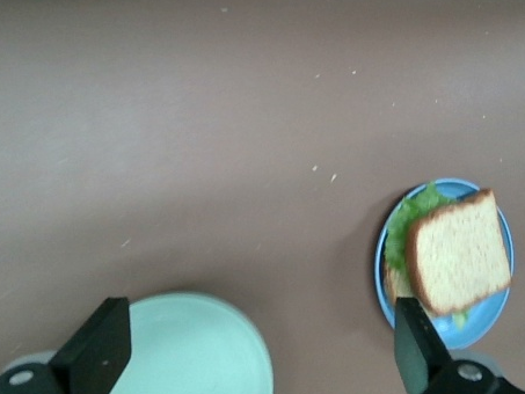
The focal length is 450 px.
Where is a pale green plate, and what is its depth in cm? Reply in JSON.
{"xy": [199, 355], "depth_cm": 43.2}
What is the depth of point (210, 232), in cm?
45.1
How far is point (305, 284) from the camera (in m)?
0.485
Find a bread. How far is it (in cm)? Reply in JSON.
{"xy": [454, 248], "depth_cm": 49.1}
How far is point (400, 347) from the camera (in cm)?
14.2
